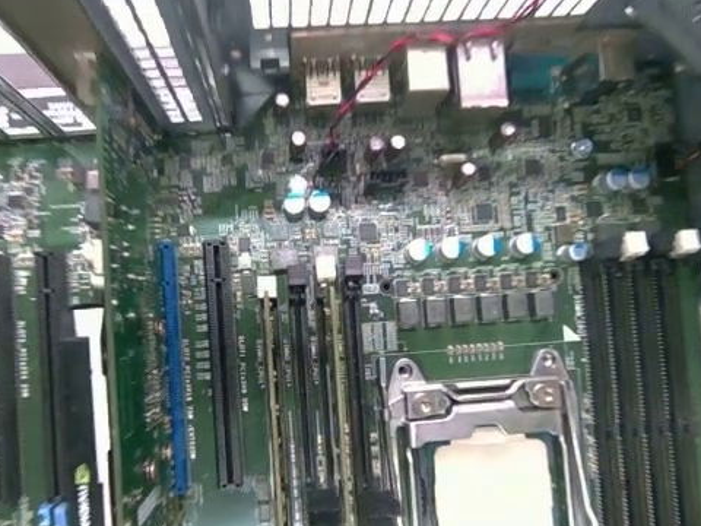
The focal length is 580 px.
### If you measured from the camera, would the spot at pixel (75, 471) or the spot at pixel (456, 490) be closer?
(A) the spot at pixel (75, 471)
(B) the spot at pixel (456, 490)
(A) the spot at pixel (75, 471)

### Check which of the spot at pixel (28, 65) and the CPU socket seen at (495, 469) is farther from the camera.
(A) the spot at pixel (28, 65)
(B) the CPU socket seen at (495, 469)
(B) the CPU socket seen at (495, 469)

### What's the distance to the spot at pixel (341, 203) from the camera position?
(A) 0.103 m
(B) 0.021 m
(C) 0.225 m
(D) 0.047 m
(C) 0.225 m

### Report the depth value at the spot at pixel (411, 309).
(A) 0.219 m
(B) 0.491 m
(C) 0.735 m
(D) 0.328 m
(A) 0.219 m

### Give me the depth of the spot at pixel (235, 316).
(A) 0.303 m
(B) 0.427 m
(C) 0.214 m
(C) 0.214 m

### Quick check: how far is the spot at pixel (386, 479) from the CPU socket seen at (495, 469)?
(A) 0.041 m
(B) 0.023 m
(A) 0.041 m

### Range to the spot at pixel (386, 479)?
(A) 0.872 m
(B) 1.772 m
(C) 0.211 m
(D) 0.430 m
(C) 0.211 m

